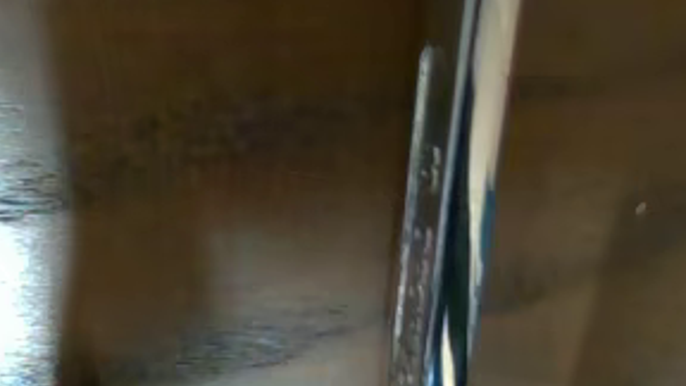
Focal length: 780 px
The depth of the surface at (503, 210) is 3.3 inches.
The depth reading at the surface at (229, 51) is 3.0 inches.
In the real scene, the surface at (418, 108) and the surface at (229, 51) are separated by 0.8 inches, point to point.
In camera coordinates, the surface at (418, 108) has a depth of 3.1 inches.
